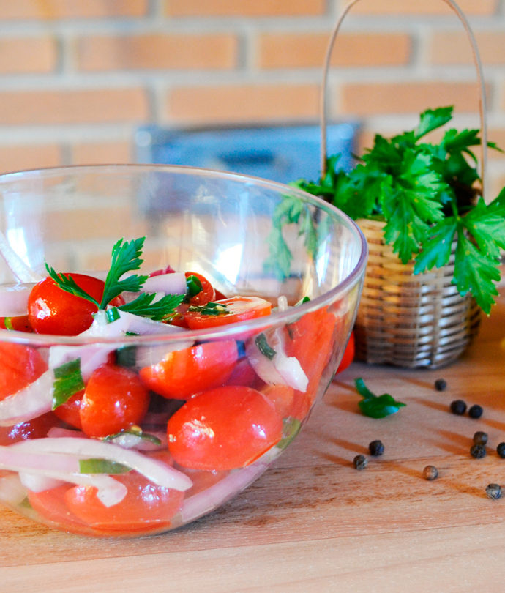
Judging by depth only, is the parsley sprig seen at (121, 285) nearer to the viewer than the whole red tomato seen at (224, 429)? no
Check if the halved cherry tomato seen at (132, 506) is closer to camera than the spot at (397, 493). yes
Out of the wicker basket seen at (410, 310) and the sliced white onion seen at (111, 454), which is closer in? I'd say the sliced white onion.
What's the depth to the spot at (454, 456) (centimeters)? About 43.8cm.
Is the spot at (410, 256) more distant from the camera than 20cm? yes
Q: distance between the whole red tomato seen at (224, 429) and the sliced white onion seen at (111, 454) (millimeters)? 37mm
